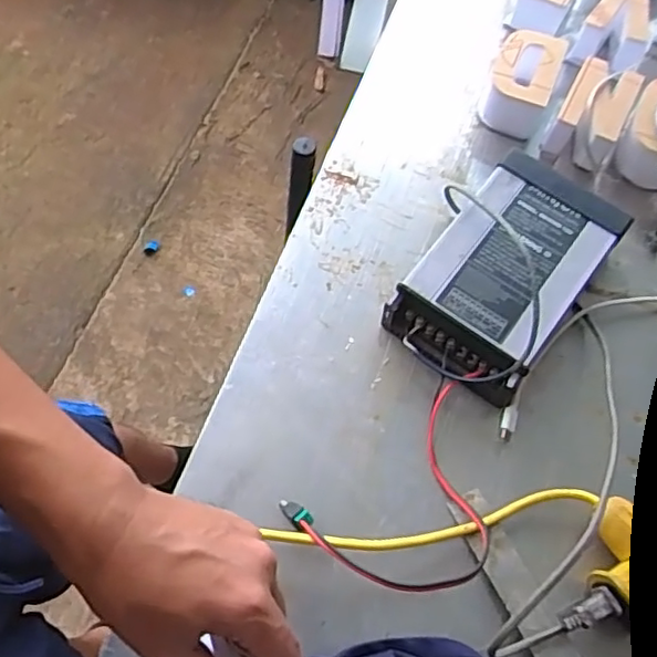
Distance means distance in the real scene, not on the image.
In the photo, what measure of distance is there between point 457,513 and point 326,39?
158.8 centimetres

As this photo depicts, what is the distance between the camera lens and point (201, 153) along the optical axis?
1.612 meters

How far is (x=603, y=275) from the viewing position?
561 millimetres

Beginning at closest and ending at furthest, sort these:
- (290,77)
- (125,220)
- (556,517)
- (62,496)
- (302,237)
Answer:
(62,496), (556,517), (302,237), (125,220), (290,77)

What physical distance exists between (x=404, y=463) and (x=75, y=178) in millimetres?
1348

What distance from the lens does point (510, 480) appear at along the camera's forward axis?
48.7cm

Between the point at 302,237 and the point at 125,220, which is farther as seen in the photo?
the point at 125,220

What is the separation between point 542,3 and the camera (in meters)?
0.643

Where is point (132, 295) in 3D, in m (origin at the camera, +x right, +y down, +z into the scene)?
(-0.419, -0.070, 1.430)

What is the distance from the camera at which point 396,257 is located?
0.560m

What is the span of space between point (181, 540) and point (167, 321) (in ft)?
3.609

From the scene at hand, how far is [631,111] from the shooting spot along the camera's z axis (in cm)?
56.8

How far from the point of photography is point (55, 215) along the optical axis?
1.539 meters

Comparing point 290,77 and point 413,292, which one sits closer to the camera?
point 413,292

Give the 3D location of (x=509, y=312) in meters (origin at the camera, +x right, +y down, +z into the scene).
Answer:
(0.132, -0.012, 0.491)

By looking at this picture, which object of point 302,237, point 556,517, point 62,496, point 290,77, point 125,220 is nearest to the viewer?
point 62,496

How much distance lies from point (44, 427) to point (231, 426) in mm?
192

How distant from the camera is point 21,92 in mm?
1732

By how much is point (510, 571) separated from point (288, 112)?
142.7 centimetres

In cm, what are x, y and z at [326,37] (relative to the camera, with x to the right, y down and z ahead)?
(-0.4, -77.7, 178.9)

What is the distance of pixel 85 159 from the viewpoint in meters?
1.604

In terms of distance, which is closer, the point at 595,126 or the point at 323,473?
the point at 323,473

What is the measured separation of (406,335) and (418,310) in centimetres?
2.2
